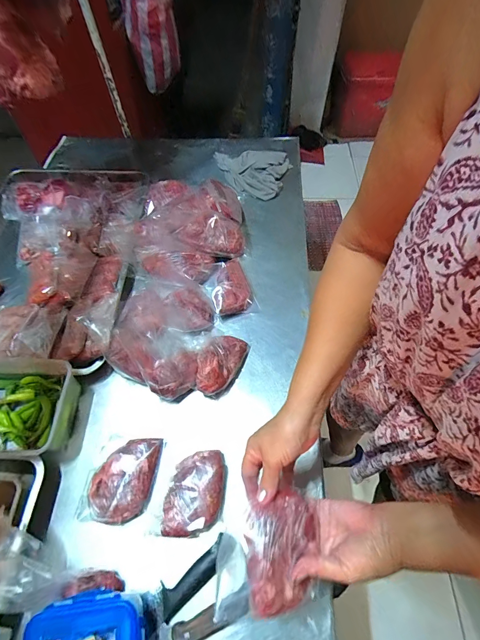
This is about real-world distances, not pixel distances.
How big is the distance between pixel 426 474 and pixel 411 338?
217 millimetres

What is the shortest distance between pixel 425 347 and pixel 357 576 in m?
0.264

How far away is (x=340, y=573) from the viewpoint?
34.6 centimetres

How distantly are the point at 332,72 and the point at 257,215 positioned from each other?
1.486 meters

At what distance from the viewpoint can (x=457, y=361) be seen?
0.250 metres

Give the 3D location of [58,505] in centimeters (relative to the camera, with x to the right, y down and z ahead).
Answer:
(-29.8, 30.5, 53.4)

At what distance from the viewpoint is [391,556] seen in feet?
1.116

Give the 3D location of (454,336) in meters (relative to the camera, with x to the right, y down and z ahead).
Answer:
(0.155, 0.012, 0.235)

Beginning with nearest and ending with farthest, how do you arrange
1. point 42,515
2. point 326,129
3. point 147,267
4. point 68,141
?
point 42,515, point 147,267, point 68,141, point 326,129

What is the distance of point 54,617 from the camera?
0.410 metres

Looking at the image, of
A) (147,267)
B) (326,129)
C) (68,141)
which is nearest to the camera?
(147,267)

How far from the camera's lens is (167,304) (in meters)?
0.675

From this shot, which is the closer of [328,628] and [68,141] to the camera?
[328,628]

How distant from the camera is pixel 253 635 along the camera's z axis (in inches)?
17.36

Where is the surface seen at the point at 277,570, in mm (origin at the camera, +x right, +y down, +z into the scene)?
(42, 277, 359)

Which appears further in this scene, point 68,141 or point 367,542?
point 68,141

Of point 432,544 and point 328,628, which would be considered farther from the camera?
point 328,628

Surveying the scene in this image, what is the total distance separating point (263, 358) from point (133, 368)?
0.815 ft

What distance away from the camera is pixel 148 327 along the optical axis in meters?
0.649

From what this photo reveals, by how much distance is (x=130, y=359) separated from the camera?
59.7 cm

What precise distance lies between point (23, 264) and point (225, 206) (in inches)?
19.62

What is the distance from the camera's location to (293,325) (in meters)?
0.688

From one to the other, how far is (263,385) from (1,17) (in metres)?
0.763
